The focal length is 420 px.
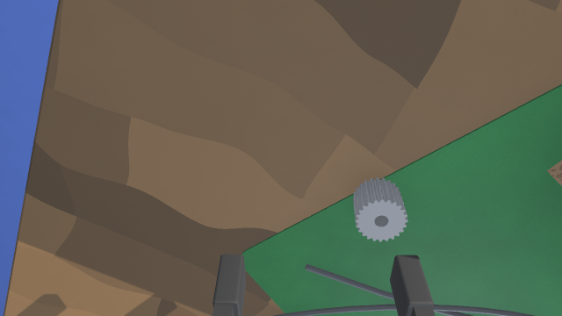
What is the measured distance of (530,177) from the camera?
0.190 m

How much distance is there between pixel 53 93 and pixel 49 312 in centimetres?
15.0

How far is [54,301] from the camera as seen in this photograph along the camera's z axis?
10.14 inches

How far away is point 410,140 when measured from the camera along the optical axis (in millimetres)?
188

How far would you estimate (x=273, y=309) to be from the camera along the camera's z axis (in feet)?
0.799

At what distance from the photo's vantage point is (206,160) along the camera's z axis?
0.202 m

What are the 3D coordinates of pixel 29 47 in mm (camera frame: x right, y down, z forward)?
(-610, -267, 1020)

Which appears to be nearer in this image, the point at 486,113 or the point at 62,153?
the point at 486,113

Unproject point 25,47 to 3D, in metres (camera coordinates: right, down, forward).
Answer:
(-0.619, -0.267, 1.021)

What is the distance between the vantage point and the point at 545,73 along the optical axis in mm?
169

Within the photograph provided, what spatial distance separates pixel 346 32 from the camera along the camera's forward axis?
169mm

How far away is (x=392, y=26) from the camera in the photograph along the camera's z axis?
167 millimetres

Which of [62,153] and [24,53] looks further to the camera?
[24,53]

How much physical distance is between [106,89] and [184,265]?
4.09 inches

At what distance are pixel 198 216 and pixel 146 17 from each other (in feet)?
0.327

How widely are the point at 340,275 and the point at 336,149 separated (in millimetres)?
74

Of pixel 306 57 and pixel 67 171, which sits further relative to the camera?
pixel 67 171

